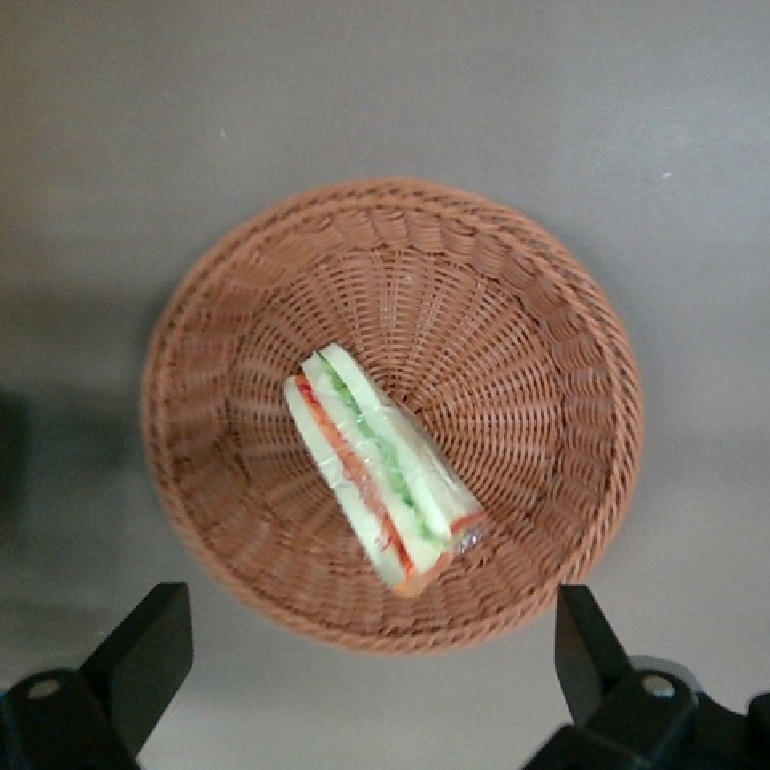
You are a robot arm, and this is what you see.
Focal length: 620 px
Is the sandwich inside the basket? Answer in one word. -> Yes
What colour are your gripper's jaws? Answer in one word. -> Black
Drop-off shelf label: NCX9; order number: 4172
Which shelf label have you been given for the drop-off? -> The drop-off shelf label is NCX9.
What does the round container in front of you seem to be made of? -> It seems to be made of woven wicker.
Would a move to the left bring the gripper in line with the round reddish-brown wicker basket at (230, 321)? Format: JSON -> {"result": true}
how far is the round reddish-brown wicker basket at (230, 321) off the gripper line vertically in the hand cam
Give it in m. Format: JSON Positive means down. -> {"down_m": -0.059}
